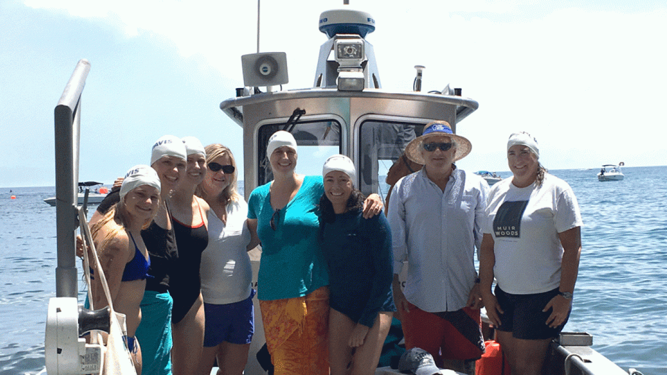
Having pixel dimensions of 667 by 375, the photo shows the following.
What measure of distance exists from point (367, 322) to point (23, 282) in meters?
17.5

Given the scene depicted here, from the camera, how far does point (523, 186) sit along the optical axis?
337cm

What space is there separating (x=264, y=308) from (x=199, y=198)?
660 millimetres

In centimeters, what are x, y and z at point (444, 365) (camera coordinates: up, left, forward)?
(-101, -63, 352)

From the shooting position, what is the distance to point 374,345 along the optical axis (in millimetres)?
3090

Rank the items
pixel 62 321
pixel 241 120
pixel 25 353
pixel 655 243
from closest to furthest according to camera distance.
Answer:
1. pixel 62 321
2. pixel 241 120
3. pixel 25 353
4. pixel 655 243

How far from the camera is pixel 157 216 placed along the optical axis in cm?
286

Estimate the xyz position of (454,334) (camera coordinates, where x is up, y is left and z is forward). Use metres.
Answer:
(-0.82, -0.67, 3.48)

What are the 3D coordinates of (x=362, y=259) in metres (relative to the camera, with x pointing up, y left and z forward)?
(-0.35, -0.14, 3.04)

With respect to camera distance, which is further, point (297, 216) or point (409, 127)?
point (409, 127)

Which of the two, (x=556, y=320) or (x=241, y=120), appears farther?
(x=241, y=120)

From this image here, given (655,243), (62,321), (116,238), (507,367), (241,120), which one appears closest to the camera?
(62,321)

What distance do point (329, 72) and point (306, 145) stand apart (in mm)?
704

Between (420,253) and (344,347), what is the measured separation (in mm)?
684

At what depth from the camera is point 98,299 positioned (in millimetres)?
2357

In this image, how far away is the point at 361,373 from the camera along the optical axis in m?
3.12

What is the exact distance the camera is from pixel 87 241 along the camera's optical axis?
87.2 inches

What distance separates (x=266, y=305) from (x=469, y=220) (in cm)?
120

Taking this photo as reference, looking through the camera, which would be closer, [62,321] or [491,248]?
[62,321]

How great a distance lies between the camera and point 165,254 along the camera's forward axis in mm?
2818

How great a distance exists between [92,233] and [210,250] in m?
0.81

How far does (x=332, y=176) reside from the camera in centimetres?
301

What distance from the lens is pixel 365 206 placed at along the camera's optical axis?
3.02m
